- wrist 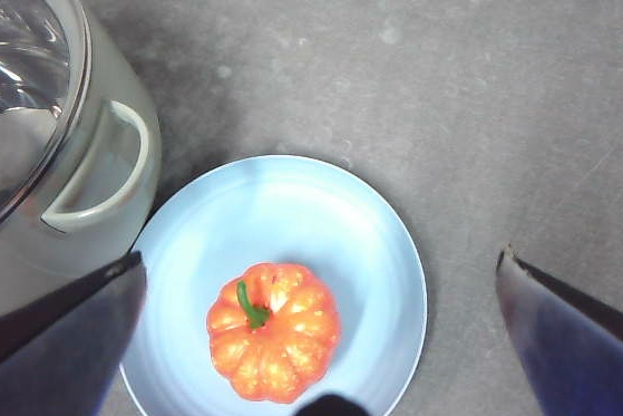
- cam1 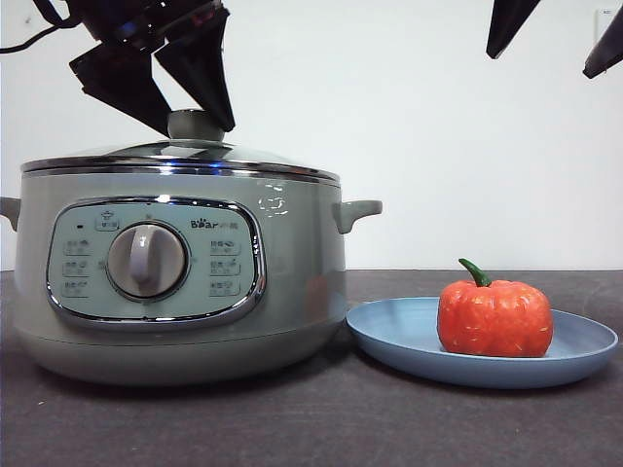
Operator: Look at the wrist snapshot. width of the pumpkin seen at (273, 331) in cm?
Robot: 7.5 cm.
